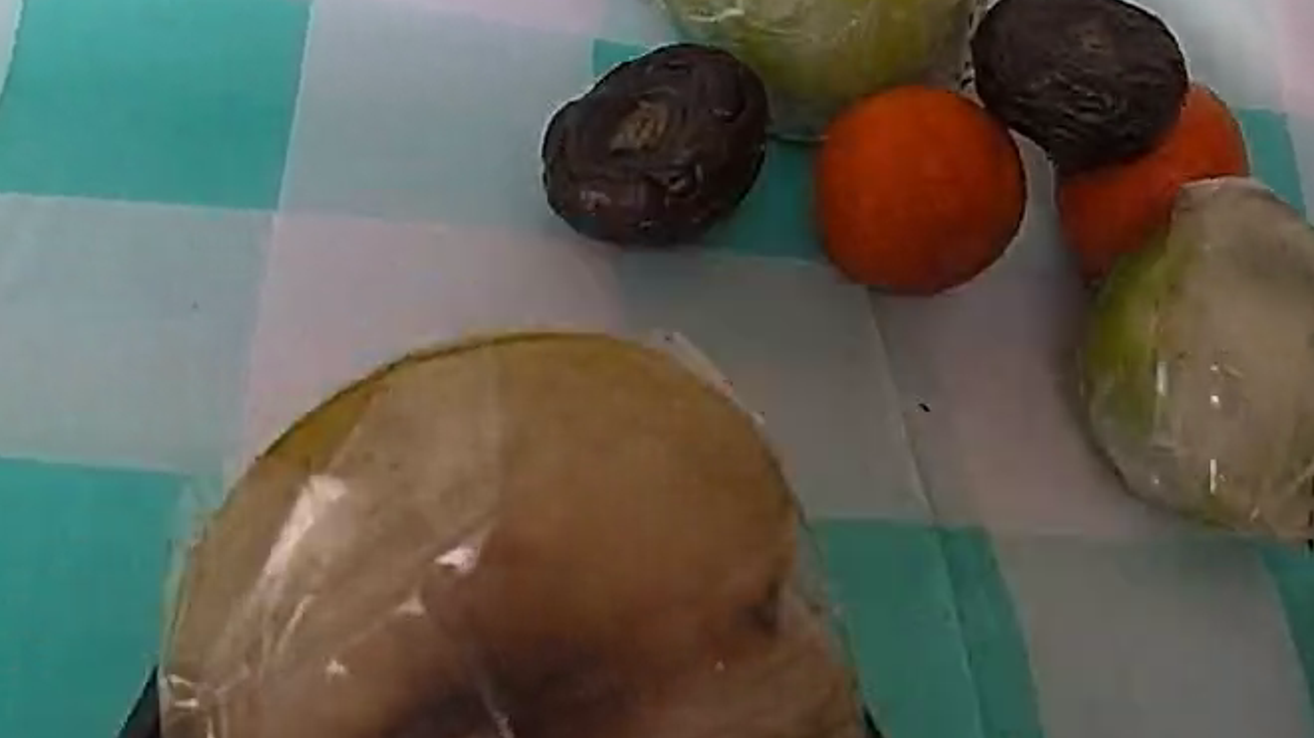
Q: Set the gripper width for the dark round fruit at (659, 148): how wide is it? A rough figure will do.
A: 37 mm
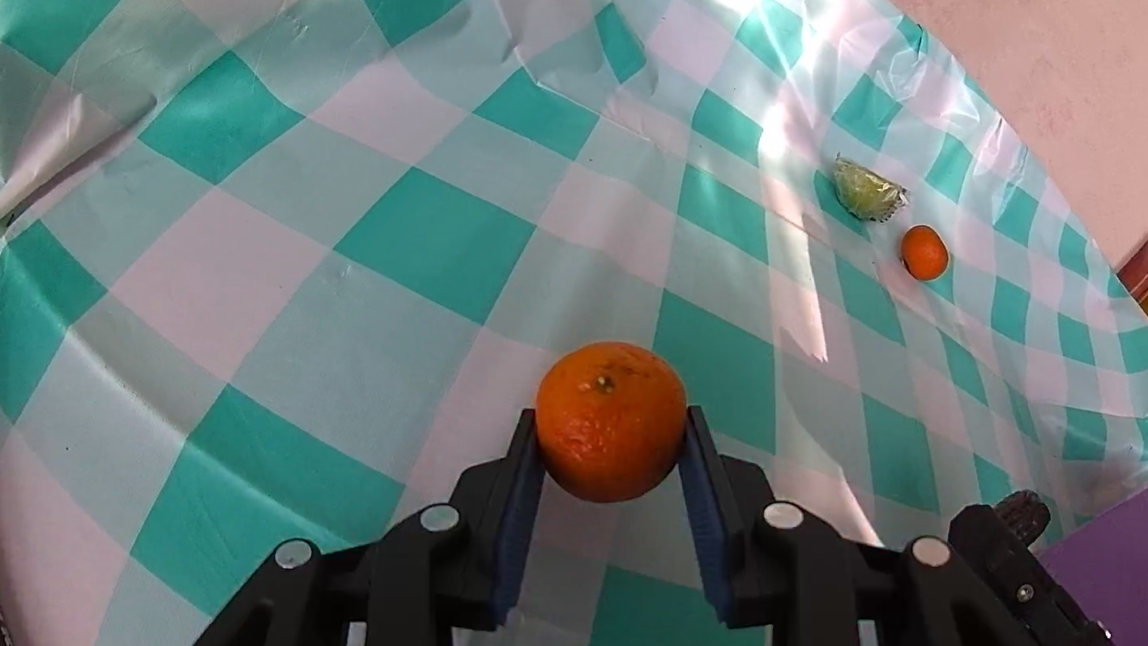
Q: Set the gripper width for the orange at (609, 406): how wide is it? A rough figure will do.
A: 32 mm
